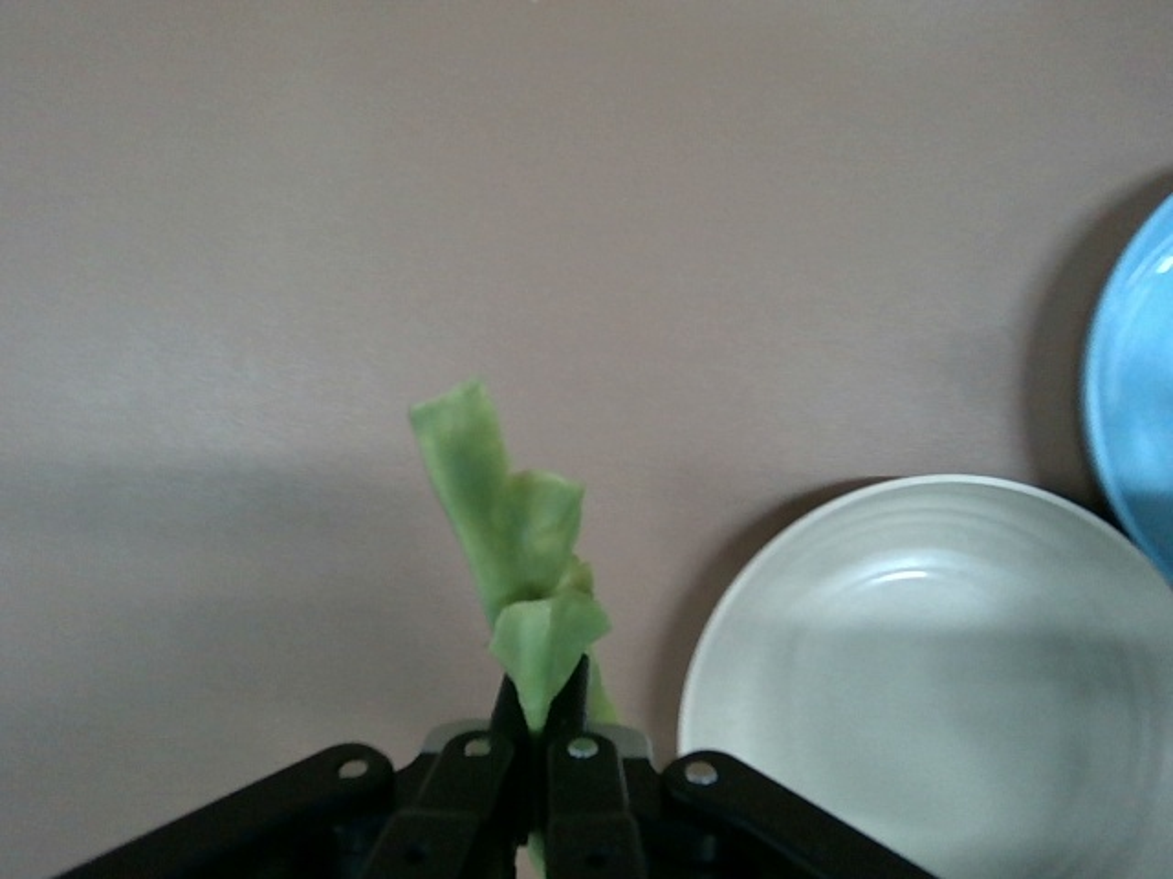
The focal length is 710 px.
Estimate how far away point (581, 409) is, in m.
0.286
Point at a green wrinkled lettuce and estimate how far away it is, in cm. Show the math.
Pixel: (515, 520)
Endpoints: (470, 381), (572, 671)
Size in pixels = sqrt((572 - 470)**2 + (671 - 381)**2) = 307 px
Actual size ~ 6.0 cm
Depth = focal length * actual size / size in pixels = 710 * 6.0 / 307 = 13.9 cm
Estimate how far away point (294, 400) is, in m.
0.288
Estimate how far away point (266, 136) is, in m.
0.289
